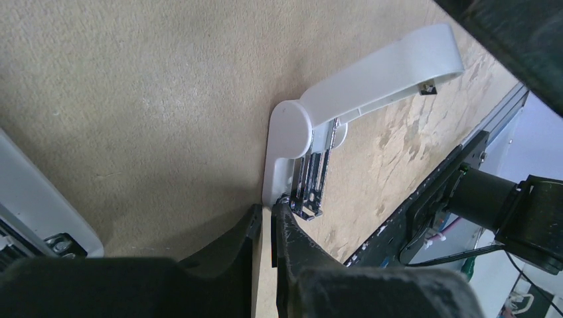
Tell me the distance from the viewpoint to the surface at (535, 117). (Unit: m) 0.516 metres.
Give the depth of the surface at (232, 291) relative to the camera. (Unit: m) 0.060 metres.
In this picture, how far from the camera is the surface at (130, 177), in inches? 4.0 inches.
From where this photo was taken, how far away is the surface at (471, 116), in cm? 35.8 centimetres.
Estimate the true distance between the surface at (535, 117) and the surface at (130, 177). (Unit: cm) 66.4 centimetres.
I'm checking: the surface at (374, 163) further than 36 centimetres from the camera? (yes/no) No.
